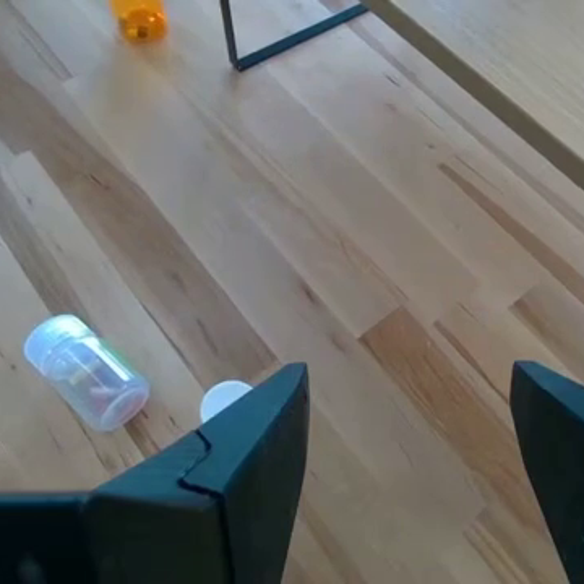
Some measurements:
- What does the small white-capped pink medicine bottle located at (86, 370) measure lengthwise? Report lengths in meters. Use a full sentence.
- Judging from the image, the small white-capped pink medicine bottle located at (86, 370) is about 0.066 m long.
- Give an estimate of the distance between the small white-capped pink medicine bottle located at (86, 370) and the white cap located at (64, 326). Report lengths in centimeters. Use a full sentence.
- The segment joining the small white-capped pink medicine bottle located at (86, 370) and the white cap located at (64, 326) has a length of 2.8 cm.
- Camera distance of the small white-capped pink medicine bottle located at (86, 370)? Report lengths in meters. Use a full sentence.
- The small white-capped pink medicine bottle located at (86, 370) has a depth from the camera of 0.268 m.
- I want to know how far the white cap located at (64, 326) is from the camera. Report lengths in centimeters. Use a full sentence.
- Along the camera's viewing axis, the white cap located at (64, 326) is 27.5 cm out.
